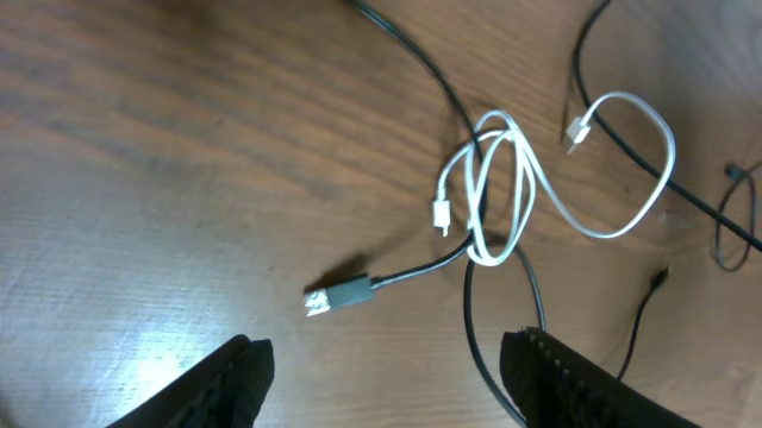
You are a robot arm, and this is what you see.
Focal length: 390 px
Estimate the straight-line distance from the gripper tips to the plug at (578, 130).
about 0.277m
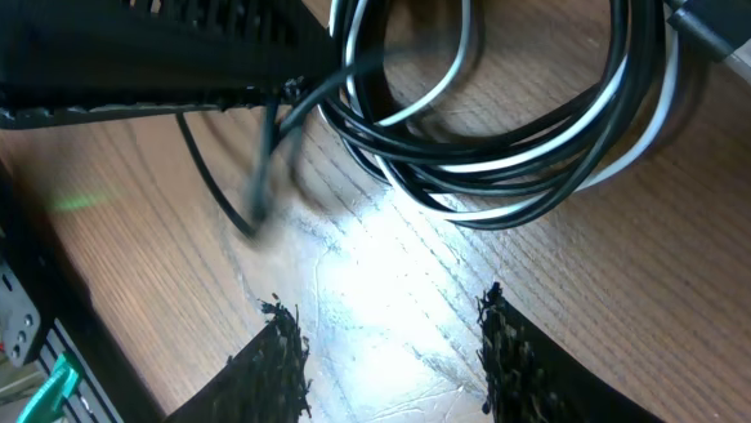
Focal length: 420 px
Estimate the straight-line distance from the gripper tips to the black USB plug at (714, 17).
about 0.120m
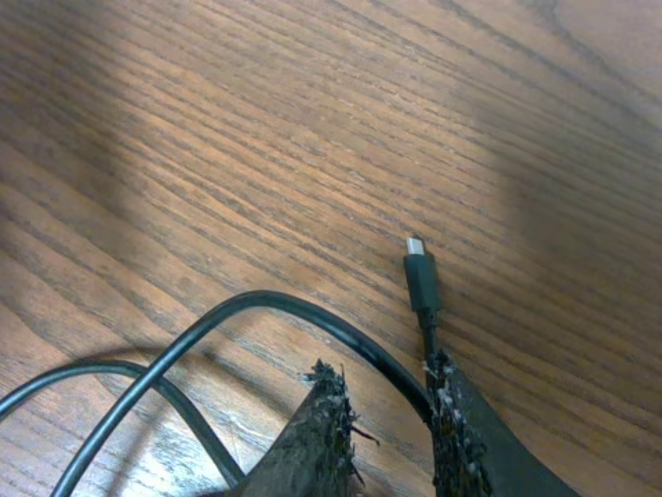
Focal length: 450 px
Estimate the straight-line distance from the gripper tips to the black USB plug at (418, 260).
about 0.080m
